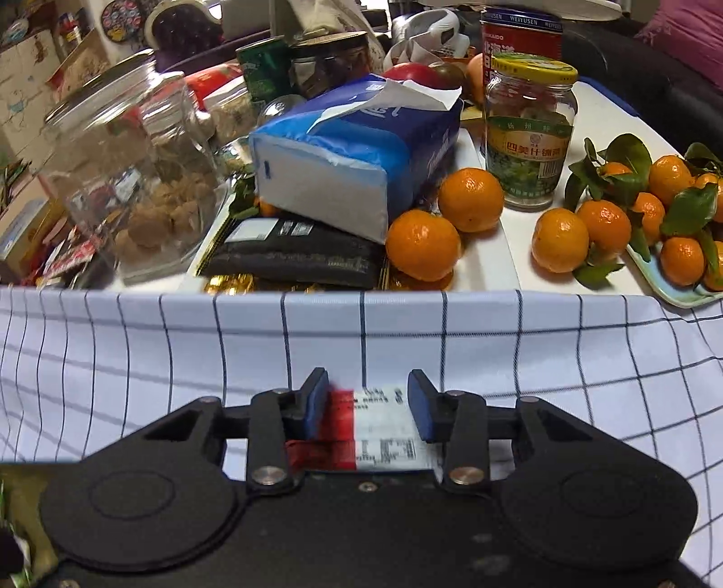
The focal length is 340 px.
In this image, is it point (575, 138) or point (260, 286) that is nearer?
point (260, 286)

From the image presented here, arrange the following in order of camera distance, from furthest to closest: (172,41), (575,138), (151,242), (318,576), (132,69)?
(172,41) > (575,138) > (151,242) > (132,69) > (318,576)

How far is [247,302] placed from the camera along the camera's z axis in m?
0.170

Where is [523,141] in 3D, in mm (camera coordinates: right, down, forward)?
(107, -109, 201)

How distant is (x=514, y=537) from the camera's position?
39 mm

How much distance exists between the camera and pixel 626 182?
180 mm

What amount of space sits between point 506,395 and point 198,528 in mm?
156

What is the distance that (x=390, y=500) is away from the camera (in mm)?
51

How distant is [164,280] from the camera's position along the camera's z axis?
24.8 centimetres

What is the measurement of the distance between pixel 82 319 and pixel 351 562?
257 mm

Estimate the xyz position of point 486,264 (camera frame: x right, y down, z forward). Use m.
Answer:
(0.069, -0.019, 0.193)

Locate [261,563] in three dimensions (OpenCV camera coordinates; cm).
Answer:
(-1.6, 3.8, 3.5)

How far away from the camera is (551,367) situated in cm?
16.3

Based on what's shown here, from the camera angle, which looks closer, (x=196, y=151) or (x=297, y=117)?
(x=297, y=117)

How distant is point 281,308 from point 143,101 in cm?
18.3

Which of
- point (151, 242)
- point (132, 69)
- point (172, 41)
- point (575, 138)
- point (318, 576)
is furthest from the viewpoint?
point (172, 41)

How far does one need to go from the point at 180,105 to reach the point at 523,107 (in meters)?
0.265

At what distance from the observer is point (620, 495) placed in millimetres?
41

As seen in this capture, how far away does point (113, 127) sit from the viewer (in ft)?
0.511

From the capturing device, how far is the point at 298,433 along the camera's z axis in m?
0.089

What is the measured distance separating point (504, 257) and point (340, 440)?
5.52 inches

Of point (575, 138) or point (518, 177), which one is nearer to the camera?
point (518, 177)

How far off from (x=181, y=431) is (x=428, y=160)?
0.211 m
